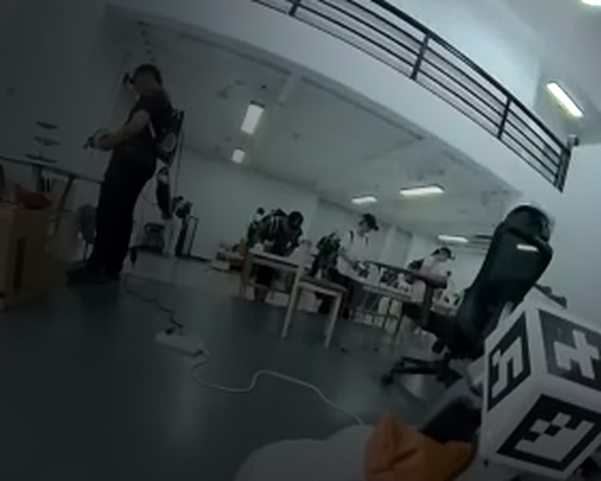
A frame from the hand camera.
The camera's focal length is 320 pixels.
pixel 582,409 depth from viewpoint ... 0.1 m
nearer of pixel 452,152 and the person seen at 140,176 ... the person seen at 140,176
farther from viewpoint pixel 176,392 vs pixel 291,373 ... pixel 291,373
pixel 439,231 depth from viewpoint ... 7.4 m
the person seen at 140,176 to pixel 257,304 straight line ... 1.5 m
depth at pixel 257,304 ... 3.0 m
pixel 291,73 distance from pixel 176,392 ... 3.4 m
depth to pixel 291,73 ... 3.5 m
